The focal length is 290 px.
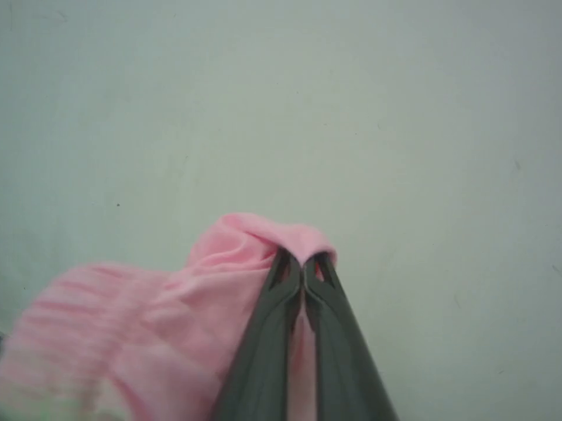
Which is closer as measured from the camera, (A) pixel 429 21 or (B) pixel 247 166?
(A) pixel 429 21

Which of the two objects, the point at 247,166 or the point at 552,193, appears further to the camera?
the point at 247,166

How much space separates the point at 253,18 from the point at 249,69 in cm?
7.3

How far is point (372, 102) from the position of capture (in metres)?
0.40

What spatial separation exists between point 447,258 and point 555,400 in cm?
29.5

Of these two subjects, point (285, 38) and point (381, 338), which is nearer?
point (285, 38)

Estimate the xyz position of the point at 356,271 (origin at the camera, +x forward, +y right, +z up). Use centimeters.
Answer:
(47.3, 12.4, -10.1)

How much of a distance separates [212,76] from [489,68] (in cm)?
40.7

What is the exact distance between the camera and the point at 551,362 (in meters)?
0.39

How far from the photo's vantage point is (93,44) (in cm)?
54.5

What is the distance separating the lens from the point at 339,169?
0.44 metres

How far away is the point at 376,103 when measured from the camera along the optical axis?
0.40m

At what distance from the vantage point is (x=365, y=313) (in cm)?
48.6

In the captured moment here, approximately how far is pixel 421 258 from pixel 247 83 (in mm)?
387

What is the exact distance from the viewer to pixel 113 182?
1.991ft

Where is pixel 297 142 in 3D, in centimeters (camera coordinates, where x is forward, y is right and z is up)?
(45.5, 2.5, 10.8)

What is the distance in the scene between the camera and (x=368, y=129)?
1.347ft

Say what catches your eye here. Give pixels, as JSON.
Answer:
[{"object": "garment", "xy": [171, 316]}]
